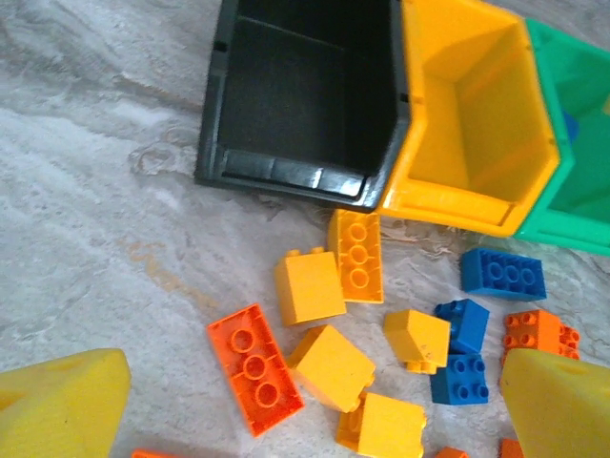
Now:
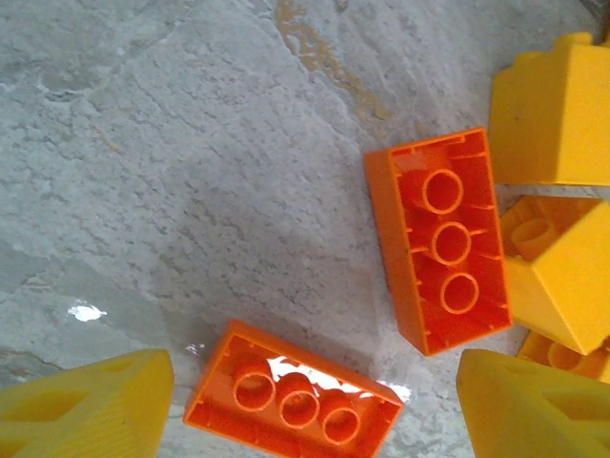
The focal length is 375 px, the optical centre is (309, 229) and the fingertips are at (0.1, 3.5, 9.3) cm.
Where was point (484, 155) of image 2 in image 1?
[260, 316]
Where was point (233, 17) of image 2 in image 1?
[122, 275]
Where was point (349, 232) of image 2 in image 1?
[205, 375]
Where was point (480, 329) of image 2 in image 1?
[285, 413]
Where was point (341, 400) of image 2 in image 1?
out of view
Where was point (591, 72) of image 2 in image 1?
[299, 267]
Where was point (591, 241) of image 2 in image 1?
[326, 347]
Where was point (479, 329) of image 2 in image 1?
[284, 413]
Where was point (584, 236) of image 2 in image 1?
[321, 345]
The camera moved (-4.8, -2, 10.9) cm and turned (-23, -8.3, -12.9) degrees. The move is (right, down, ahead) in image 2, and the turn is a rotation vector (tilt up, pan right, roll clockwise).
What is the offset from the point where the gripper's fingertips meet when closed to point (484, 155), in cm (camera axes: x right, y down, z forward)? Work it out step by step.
Same point in image 1: (260, 316)
Lens distortion: small
Corrected for the turn = (260, 316) rotated by (23, 8.3, 12.9) degrees = (314, 157)
Parallax in x = 314 - 484 = -170 px
Pixels from centre = 314 - 309 = 5 px
Depth = (focal length * move right - pixels from centre * move ahead) / parallax = (375 * (-4.8) - 5 * 10.9) / (-170) = (-1800 - 54.5) / (-170) = -1854.5 / (-170) = 10.9 cm
Right of the camera = (x - centre x) * depth / focal length = (484 - 309) * 10.9 / 375 = 5.1 cm
Down from the camera = (y - centre y) * depth / focal length = (155 - 229) * 10.9 / 375 = -2.2 cm
From the fingertips = (right, down, depth) - fingertips = (5.1, -2.2, 10.9) - (0.1, 3.5, 9.3) = (5.0, -5.7, 1.6) cm
Would closing now pinch that exact spot? no
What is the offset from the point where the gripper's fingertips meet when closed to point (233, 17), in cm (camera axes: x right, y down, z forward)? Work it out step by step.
Same point in image 1: (122, 275)
Lens distortion: small
Corrected for the turn = (122, 275) rotated by (23, 8.3, 12.9) degrees = (190, 87)
Parallax in y = 87 - 17 = 70 px
Pixels from centre = 87 - 229 = -142 px
Depth = (focal length * move down - pixels from centre * move ahead) / parallax = (375 * (-2) - (-142) * 10.9) / 70 = (-750 - (-1547.8)) / 70 = 797.8 / 70 = 11.4 cm
Right of the camera = (x - centre x) * depth / focal length = (233 - 309) * 11.4 / 375 = -2.3 cm
Down from the camera = (y - centre y) * depth / focal length = (17 - 229) * 11.4 / 375 = -6.4 cm
From the fingertips = (right, down, depth) - fingertips = (-2.3, -6.4, 11.4) - (0.1, 3.5, 9.3) = (-2.4, -9.9, 2.1) cm
Would closing now pinch that exact spot? no
